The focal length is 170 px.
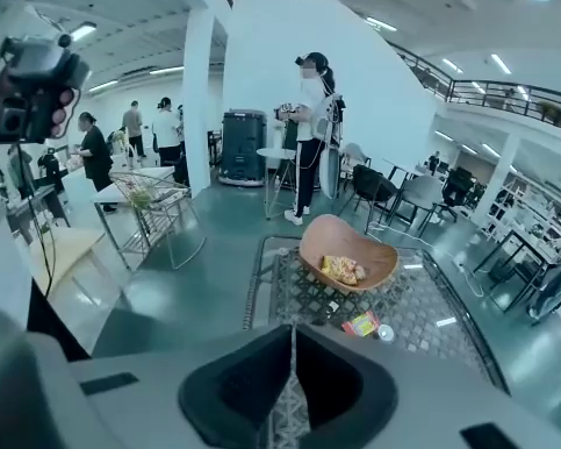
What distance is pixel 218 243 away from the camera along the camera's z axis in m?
1.508

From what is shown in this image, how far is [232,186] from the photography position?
260.5 centimetres

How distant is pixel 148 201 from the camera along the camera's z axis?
100.2 cm

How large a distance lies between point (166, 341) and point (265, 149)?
181.2 cm

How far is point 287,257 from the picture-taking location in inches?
19.07

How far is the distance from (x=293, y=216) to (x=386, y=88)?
2.933 m

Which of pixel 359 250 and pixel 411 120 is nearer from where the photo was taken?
pixel 359 250

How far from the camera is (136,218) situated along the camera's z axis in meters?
1.179

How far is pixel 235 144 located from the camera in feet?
7.684

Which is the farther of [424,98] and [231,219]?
[424,98]

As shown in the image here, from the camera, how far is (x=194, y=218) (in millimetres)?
1830

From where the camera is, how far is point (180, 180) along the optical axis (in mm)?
2585

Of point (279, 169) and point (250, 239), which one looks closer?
point (250, 239)

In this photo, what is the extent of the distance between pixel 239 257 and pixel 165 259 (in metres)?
0.614

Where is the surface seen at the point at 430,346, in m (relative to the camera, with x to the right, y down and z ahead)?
(0.339, 0.272, 0.259)

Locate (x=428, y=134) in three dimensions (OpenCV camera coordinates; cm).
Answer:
(296.3, -194.5, 271.5)

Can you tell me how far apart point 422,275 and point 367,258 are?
0.225 meters

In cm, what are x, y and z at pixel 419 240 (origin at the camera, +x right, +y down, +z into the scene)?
(181.3, 17.3, 187.7)

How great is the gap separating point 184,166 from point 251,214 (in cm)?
145.9

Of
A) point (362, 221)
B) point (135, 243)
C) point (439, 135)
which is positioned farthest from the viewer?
point (439, 135)

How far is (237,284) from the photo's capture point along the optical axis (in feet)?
3.820

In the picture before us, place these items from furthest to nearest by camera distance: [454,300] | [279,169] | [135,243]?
[279,169] > [135,243] > [454,300]

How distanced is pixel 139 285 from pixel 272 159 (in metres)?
2.663
